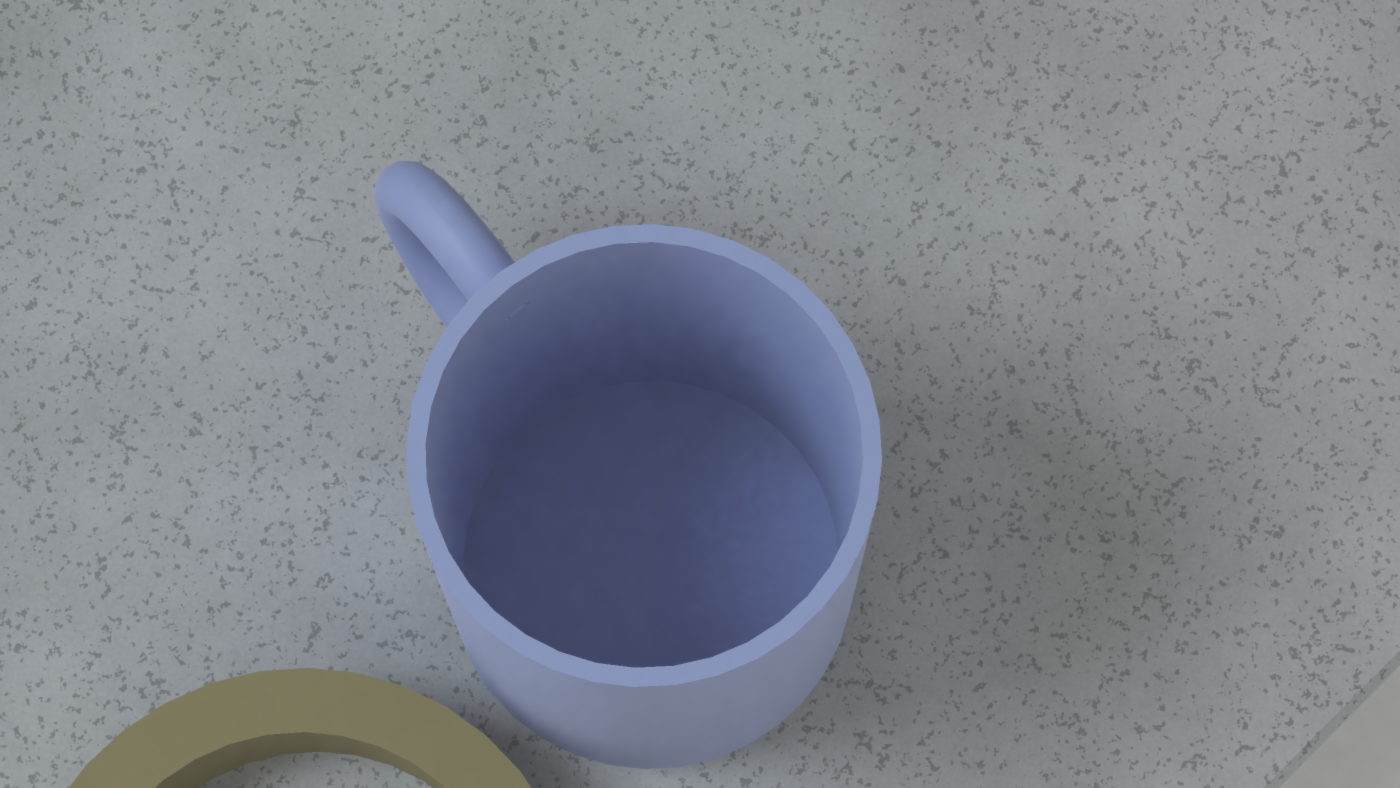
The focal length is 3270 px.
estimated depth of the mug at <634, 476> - 0.604 meters
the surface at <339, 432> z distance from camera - 0.610 meters
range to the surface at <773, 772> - 0.594 meters
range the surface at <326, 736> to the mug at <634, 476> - 0.076 meters
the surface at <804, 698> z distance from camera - 0.595 meters
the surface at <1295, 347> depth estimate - 0.614 meters
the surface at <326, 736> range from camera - 0.574 meters
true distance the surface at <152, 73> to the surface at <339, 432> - 0.080 meters
